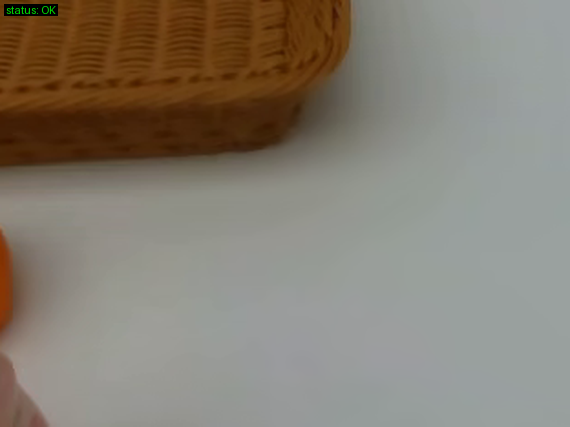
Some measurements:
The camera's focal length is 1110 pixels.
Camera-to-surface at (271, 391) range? About 0.447 m.
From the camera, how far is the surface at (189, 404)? About 0.447 m.
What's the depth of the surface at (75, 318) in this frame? About 0.483 m.
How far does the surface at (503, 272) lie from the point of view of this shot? About 0.477 m.
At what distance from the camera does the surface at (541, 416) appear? About 0.427 m.
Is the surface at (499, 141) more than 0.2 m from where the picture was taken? Yes.
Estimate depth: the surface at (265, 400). About 0.445 m.
